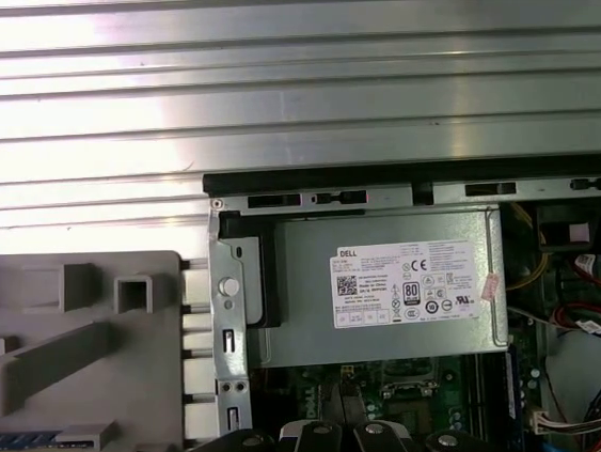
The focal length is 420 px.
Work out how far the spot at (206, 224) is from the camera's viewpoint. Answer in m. 0.38m
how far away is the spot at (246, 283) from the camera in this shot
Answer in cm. 21cm
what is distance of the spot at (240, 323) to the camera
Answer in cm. 21cm
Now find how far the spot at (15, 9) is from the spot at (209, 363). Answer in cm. 37cm
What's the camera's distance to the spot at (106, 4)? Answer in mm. 395mm
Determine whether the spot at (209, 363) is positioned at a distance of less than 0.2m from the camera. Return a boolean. false
